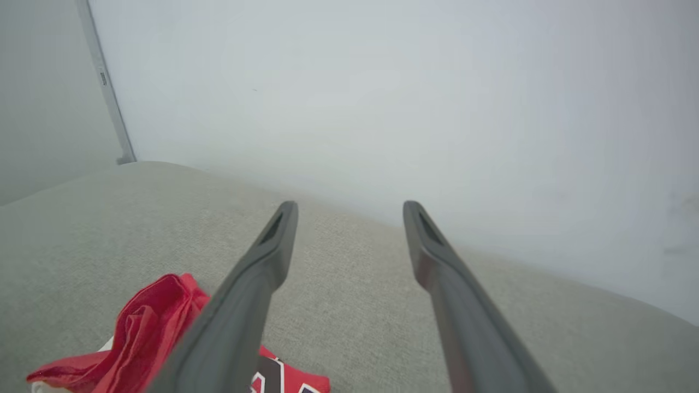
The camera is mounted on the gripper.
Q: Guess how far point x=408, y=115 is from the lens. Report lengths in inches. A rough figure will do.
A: around 20 inches
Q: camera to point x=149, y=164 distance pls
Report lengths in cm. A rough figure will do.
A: around 63 centimetres
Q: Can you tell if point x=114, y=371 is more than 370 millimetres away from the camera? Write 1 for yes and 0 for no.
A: 0
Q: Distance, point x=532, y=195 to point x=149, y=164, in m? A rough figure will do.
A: around 0.84 metres
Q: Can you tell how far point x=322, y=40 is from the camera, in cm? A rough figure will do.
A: around 53 centimetres
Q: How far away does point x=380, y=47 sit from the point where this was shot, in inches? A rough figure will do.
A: around 19 inches
